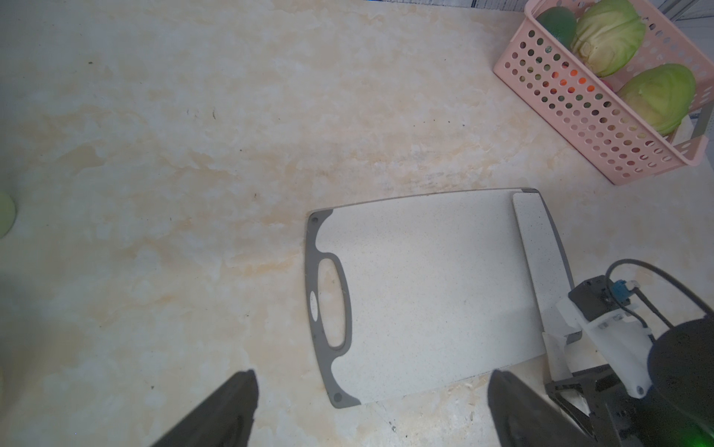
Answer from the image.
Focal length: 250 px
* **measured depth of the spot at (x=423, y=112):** 0.35 metres.
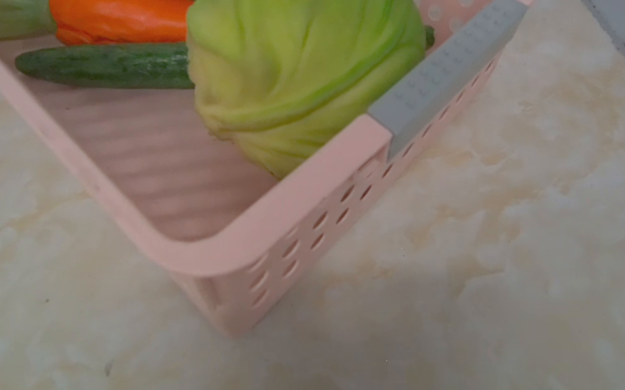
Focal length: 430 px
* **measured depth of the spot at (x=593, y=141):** 0.22 metres.
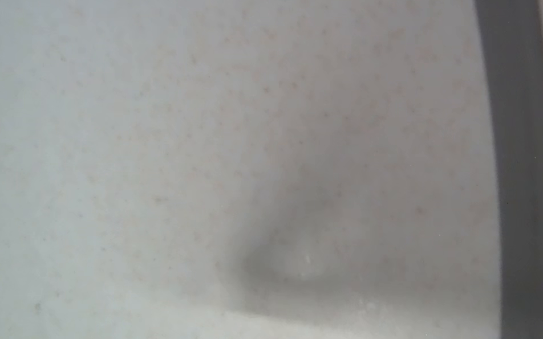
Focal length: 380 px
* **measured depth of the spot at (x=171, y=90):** 0.11 metres.
